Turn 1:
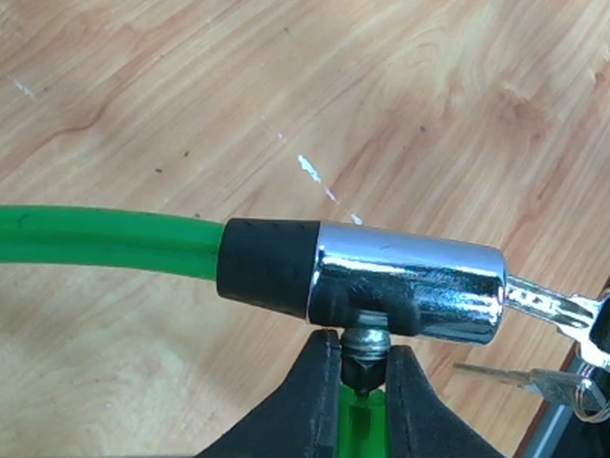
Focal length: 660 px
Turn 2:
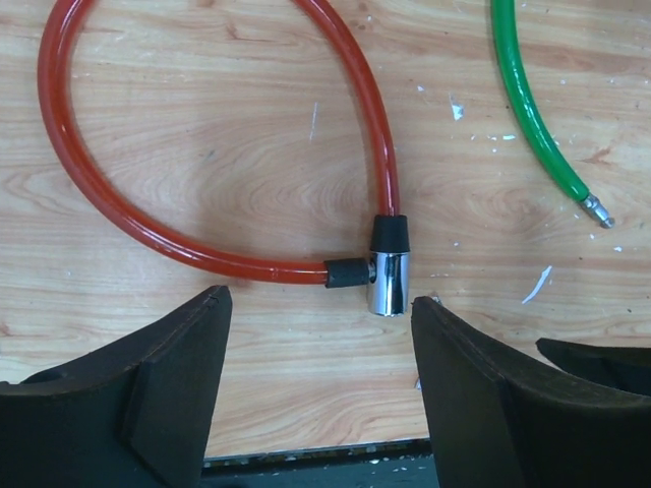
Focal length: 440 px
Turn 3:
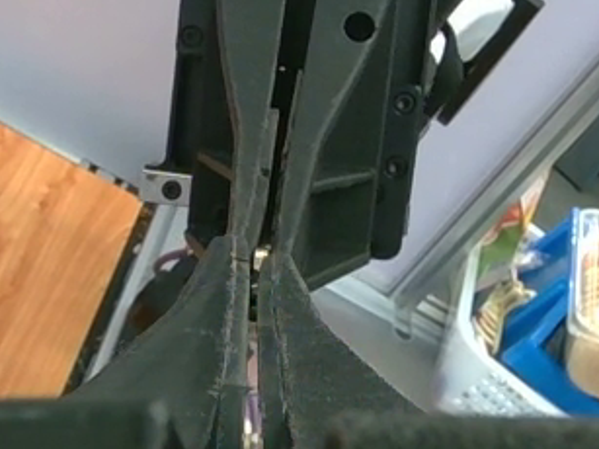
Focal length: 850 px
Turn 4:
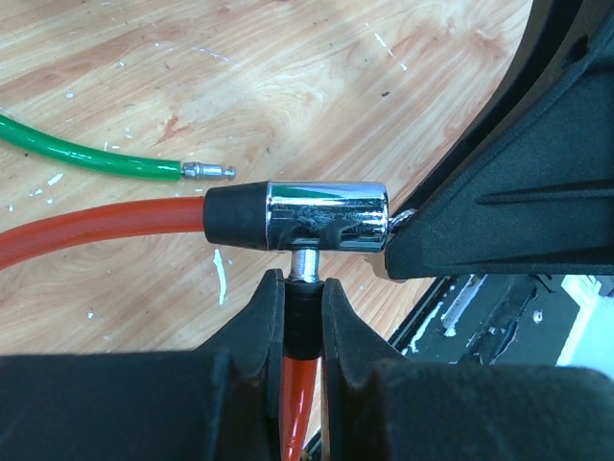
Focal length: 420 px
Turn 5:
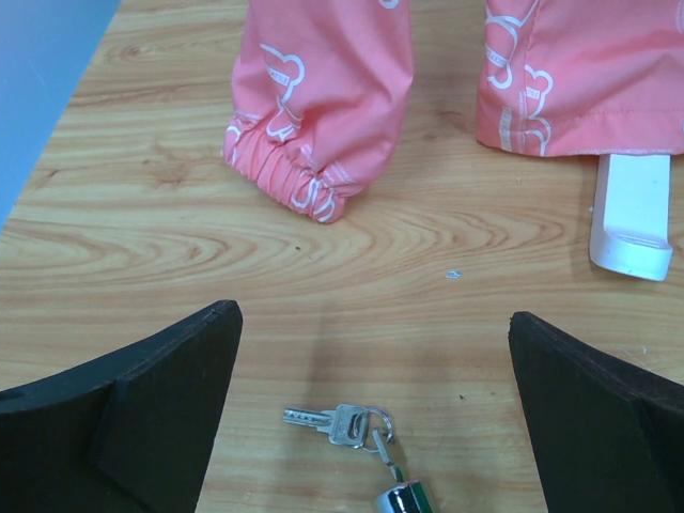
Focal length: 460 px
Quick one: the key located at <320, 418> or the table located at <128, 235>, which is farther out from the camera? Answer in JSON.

{"value": "table"}

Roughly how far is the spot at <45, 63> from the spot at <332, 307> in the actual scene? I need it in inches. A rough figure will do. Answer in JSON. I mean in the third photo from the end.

{"value_in": 16}

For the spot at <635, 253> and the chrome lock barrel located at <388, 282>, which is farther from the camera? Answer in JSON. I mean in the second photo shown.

{"value": "spot at <635, 253>"}

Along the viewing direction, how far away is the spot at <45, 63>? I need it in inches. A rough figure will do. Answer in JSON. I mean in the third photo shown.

{"value_in": 34}

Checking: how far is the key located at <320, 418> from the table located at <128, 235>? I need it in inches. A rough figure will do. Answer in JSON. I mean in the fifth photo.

{"value_in": 7}

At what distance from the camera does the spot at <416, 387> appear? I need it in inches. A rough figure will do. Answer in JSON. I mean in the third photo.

{"value_in": 35}

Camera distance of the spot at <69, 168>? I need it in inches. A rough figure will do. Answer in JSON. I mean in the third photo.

{"value_in": 32}

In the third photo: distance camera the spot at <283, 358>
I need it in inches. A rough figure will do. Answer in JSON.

{"value_in": 4}

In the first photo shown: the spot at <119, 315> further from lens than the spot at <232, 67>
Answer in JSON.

{"value": false}

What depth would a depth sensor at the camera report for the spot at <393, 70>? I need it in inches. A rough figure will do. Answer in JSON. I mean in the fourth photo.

{"value_in": 15}

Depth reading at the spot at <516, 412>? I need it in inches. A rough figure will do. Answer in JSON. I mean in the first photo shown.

{"value_in": 13}

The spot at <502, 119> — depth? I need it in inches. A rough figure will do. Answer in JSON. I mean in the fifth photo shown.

{"value_in": 9}

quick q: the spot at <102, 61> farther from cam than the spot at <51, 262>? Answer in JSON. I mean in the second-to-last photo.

{"value": true}

